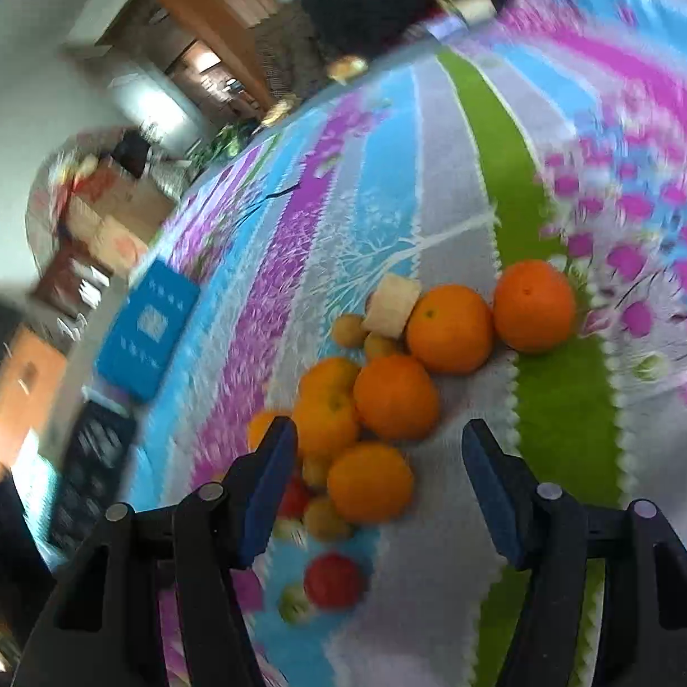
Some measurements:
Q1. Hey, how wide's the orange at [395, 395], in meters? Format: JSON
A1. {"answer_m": 0.038}

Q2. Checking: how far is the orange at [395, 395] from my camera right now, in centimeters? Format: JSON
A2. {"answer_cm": 14.7}

